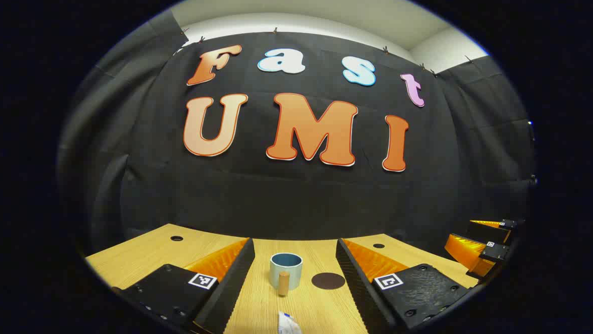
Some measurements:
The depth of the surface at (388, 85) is 69.4 cm.
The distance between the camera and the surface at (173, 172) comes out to 63.6 cm.
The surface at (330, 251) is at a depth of 52.3 cm.
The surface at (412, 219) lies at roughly 67.5 cm from the camera.
